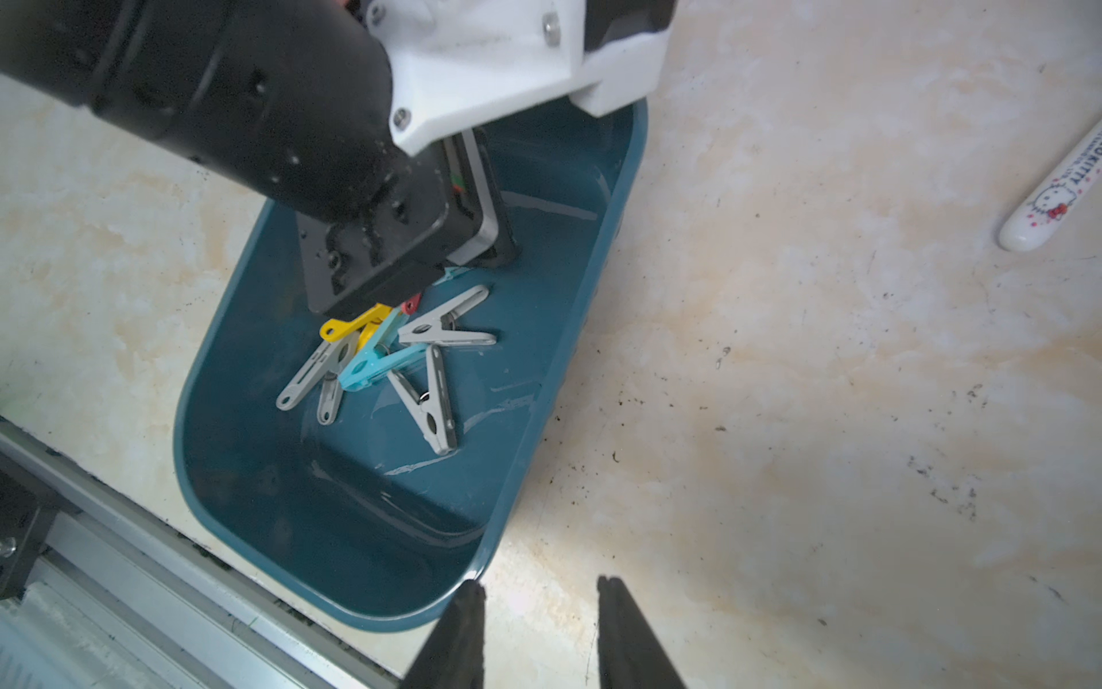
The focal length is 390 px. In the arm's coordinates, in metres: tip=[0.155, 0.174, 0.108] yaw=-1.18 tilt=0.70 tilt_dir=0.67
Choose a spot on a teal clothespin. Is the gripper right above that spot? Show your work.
Teal clothespin: at (369, 367)
Spot straight below the gripper: (592, 510)
Gap right in the image ≈ -0.125 m
Gap up in the image ≈ 0.069 m
Image right, in the arm's axes = (cos(yaw), sin(yaw)) = (cos(-1.18), sin(-1.18)) = (0.381, -0.925)
Image up, in the arm's axes = (-sin(yaw), cos(yaw)) = (0.925, 0.381)
Move = gap right · image right + gap up · image up = -0.125 · (0.381, -0.925) + 0.069 · (0.925, 0.381) = (0.016, 0.142) m
New position = tip + move = (0.155, 0.174) + (0.016, 0.142) = (0.171, 0.316) m
Length of the move = √(0.016² + 0.142²) = 0.143 m
Lined up (within 0.02 m)? 0.143 ≥ 0.02, so no
